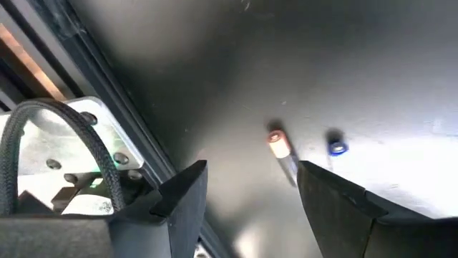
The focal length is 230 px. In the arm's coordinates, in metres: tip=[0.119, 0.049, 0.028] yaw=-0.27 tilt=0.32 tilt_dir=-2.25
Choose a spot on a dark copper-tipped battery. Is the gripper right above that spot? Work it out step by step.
Dark copper-tipped battery: pixel (277, 140)
Going straight down, the gripper lands at: (256, 128)
Gap right in the image ≈ 0.012 m
Gap up in the image ≈ -0.004 m
Image right, in the arm's axes = (cos(yaw), sin(yaw)) = (cos(-0.27), sin(-0.27)) = (0.964, -0.267)
Image up, in the arm's axes = (-sin(yaw), cos(yaw)) = (0.267, 0.964)
Move = gap right × image right + gap up × image up = 0.012 × (0.964, -0.267) + (-0.004) × (0.267, 0.964) = (0.011, -0.007) m
Target = tip + move = (0.119, 0.049) + (0.011, -0.007) = (0.130, 0.042) m
Length of the move = √(0.011² + (-0.007)²) = 0.013 m
Lined up (within 0.02 m)? 0.013 < 0.02, so yes
